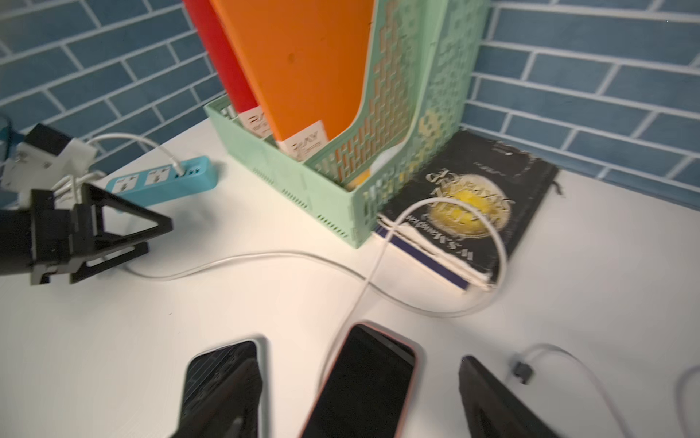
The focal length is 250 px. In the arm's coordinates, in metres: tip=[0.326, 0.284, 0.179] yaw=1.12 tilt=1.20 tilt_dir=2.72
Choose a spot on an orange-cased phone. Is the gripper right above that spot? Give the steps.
Orange-cased phone: at (363, 382)
Spot straight below the gripper: (367, 417)
Error right in the picture ≈ -0.002 m
Error up in the picture ≈ 0.023 m
Picture right, in the arm's axes = (cos(yaw), sin(yaw)) = (cos(1.12), sin(1.12)) = (0.436, 0.900)
Picture up, in the arm's axes = (-sin(yaw), cos(yaw)) = (-0.900, 0.436)
Move = error right * picture right + error up * picture up = -0.002 * (0.436, 0.900) + 0.023 * (-0.900, 0.436) = (-0.022, 0.008) m
Goal = tip + move = (0.326, 0.284) + (-0.022, 0.008) = (0.304, 0.292) m
Length of the move = sqrt((-0.022)^2 + 0.008^2) = 0.023 m
Lined up (within 0.02 m)? 0.023 >= 0.02, so no
